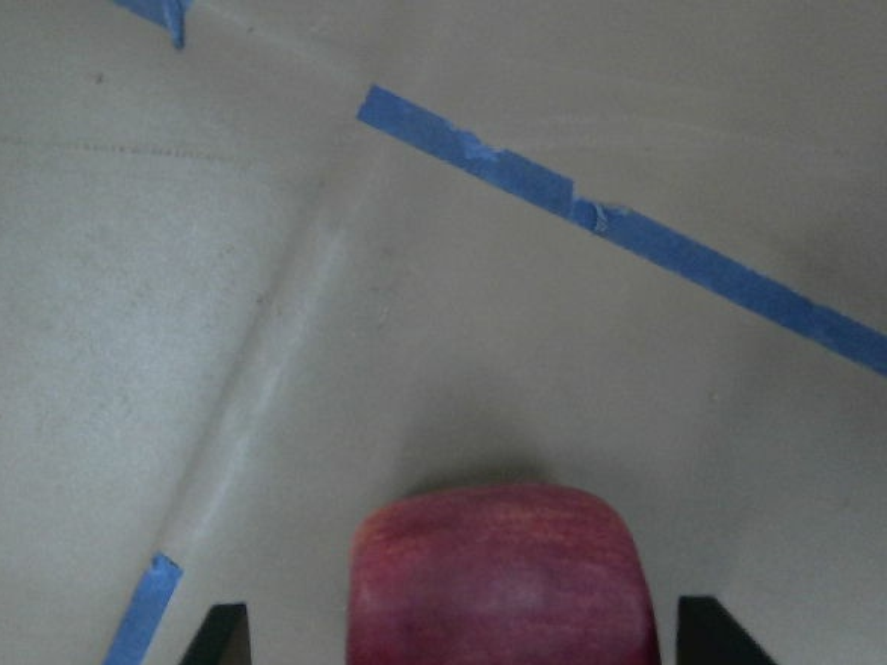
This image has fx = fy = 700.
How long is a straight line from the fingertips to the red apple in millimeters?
The Euclidean distance from the gripper fingertips to the red apple is 27 mm.

